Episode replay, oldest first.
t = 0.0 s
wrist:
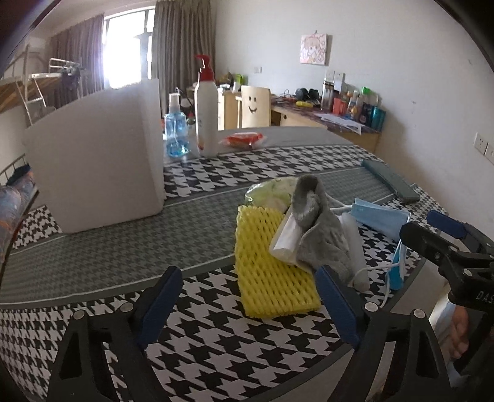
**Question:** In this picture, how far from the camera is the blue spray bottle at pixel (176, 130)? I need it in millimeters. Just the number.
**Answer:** 323

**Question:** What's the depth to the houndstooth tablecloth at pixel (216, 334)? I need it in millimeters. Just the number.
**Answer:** 124

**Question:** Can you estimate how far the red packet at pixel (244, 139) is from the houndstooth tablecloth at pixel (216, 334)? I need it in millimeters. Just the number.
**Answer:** 355

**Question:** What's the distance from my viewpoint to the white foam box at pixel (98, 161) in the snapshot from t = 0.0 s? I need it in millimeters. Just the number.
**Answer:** 146

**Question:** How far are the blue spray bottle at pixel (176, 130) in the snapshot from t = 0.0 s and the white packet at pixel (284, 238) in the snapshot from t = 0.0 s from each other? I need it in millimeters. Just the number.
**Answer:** 300

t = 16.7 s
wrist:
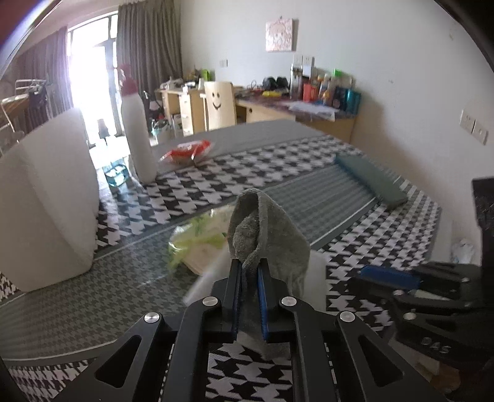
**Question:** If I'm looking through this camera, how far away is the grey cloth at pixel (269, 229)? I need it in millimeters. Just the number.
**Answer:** 134

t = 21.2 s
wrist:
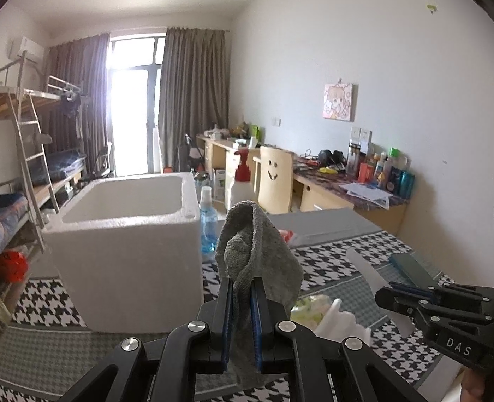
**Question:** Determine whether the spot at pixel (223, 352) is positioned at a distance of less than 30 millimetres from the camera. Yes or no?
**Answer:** No

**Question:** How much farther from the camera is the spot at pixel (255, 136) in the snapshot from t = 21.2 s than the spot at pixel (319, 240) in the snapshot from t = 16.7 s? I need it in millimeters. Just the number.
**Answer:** 2425

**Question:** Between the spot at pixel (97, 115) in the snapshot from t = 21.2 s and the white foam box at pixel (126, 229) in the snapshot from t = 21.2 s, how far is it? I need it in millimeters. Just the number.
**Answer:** 3704

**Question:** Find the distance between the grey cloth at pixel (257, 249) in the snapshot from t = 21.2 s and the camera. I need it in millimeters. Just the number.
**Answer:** 116

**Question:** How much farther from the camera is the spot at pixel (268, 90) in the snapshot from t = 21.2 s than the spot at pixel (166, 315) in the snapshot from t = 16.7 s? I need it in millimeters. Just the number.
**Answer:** 2225

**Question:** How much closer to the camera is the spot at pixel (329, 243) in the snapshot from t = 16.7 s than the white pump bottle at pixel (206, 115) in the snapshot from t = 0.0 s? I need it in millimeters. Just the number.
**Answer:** 95

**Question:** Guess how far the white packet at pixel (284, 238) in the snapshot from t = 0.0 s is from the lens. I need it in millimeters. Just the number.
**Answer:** 157

